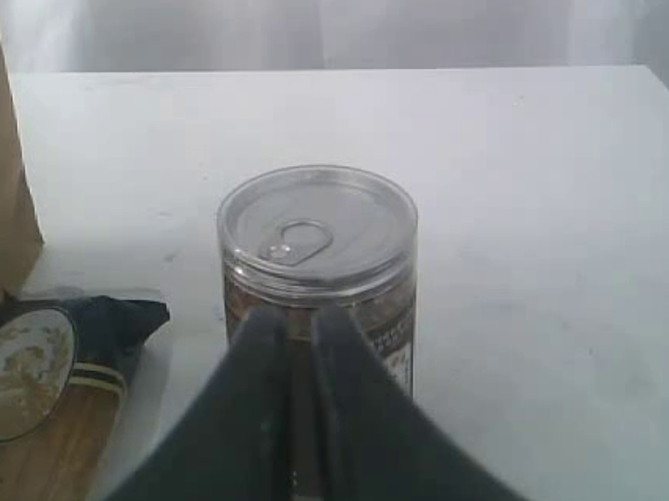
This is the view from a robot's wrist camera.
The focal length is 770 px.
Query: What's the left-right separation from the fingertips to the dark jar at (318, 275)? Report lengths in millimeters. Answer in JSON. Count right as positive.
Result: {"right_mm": 12}
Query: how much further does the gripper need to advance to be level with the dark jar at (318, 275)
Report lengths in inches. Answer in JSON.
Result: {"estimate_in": 5.3}
